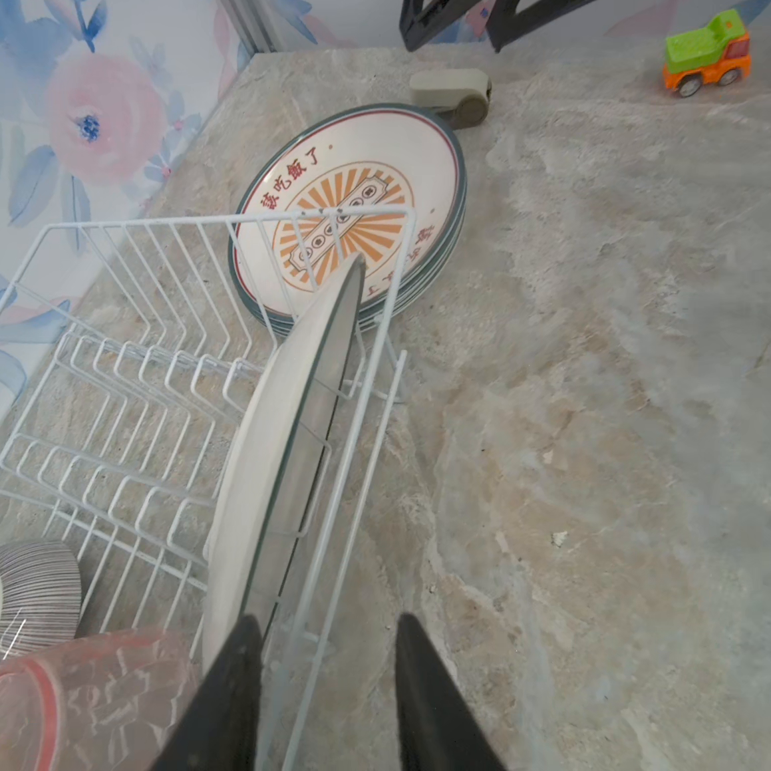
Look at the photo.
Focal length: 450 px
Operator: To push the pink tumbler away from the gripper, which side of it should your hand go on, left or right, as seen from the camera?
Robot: right
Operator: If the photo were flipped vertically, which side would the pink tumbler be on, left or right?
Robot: left
